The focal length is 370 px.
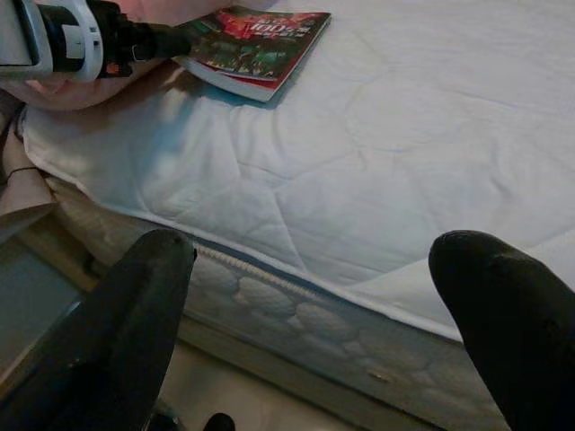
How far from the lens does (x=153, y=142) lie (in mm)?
386

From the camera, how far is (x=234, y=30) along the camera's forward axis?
0.44 m

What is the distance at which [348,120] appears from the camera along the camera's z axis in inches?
13.48

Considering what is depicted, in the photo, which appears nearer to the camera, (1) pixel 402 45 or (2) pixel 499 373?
(2) pixel 499 373

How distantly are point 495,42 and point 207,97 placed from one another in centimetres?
31.7

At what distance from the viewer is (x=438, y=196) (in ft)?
0.94

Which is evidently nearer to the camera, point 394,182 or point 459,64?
point 394,182

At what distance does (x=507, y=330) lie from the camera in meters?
0.07

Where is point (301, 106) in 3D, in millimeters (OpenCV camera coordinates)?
(13, -107, 362)

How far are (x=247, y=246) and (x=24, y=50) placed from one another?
0.22 metres

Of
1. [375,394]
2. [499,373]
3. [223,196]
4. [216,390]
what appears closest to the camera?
[499,373]

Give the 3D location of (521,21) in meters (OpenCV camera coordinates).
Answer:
(0.264, -0.217, 0.409)

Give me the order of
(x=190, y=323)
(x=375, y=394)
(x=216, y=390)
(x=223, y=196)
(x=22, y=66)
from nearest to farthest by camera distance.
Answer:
(x=22, y=66) < (x=223, y=196) < (x=375, y=394) < (x=190, y=323) < (x=216, y=390)

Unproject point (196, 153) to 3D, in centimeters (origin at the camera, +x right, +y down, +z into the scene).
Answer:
(-9.1, -6.0, 36.3)

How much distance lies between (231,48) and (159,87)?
0.10 metres

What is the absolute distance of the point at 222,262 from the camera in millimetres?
365

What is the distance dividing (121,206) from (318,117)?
0.23 metres

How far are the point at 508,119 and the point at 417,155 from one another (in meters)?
0.09

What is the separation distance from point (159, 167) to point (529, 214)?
0.33m

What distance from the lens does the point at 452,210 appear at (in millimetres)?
279

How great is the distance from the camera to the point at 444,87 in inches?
13.96

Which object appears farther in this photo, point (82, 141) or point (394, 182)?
point (82, 141)

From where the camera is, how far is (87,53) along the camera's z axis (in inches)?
10.94
